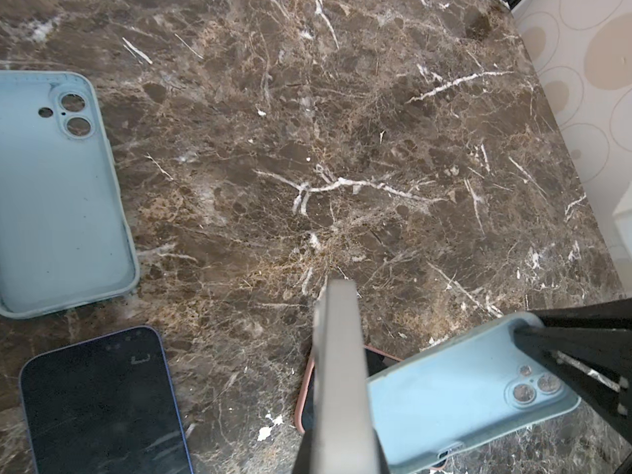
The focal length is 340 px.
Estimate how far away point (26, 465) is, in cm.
18.3
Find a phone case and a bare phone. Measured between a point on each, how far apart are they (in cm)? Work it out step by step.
Phone case: pixel (57, 248), depth ≈ 21.2 cm
Bare phone: pixel (106, 435), depth ≈ 19.7 cm
Gap across the image ≈ 11.1 cm
Depth gap = 21.2 - 19.7 = 1.5 cm
Distance = √(gap across the image² + depth gap²) = √(11.1² + 1.5²) = 11.2 cm
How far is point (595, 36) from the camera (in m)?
0.58
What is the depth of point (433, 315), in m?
0.34
